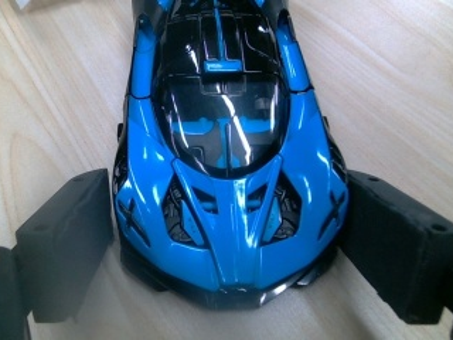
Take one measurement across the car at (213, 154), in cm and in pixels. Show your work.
Real size ≈ 6.0 cm
Edges: (116, 154), (340, 154)
Size in the image = 340 - 116 = 224 px
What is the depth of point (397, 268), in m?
0.067
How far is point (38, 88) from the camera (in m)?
0.140
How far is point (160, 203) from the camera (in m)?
0.075
